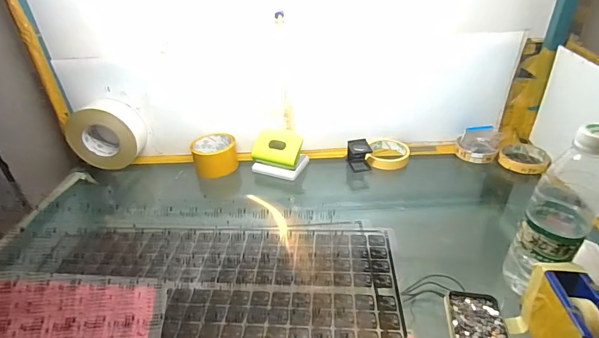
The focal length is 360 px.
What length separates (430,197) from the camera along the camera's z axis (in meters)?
0.89

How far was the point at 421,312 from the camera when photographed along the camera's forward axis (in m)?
0.65

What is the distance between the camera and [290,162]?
707 millimetres

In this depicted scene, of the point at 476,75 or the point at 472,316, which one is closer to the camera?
the point at 472,316

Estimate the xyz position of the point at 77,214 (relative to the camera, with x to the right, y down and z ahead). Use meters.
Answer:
(-0.529, 0.109, 0.837)

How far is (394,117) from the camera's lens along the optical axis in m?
0.94

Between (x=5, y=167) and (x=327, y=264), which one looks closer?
(x=327, y=264)

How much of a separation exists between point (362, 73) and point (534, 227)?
613 mm

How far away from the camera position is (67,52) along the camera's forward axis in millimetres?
737

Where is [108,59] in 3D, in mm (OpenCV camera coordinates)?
(-442, -253, 814)

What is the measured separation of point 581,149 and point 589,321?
166 millimetres

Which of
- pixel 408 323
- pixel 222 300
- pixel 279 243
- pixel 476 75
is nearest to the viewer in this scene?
pixel 222 300

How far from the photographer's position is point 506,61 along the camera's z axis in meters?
0.73

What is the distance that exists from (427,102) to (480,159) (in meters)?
0.22

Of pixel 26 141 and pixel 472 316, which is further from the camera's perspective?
pixel 26 141

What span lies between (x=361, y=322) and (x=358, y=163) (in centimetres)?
36.7

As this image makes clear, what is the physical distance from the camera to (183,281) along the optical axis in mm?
505

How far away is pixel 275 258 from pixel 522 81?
63.4cm

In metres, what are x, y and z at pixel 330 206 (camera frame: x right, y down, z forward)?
(0.074, 0.089, 0.851)

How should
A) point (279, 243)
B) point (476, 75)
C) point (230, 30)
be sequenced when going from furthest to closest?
1. point (230, 30)
2. point (476, 75)
3. point (279, 243)

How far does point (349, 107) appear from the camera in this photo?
973 millimetres

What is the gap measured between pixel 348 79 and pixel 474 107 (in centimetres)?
31.5

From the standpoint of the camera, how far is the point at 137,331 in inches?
14.04
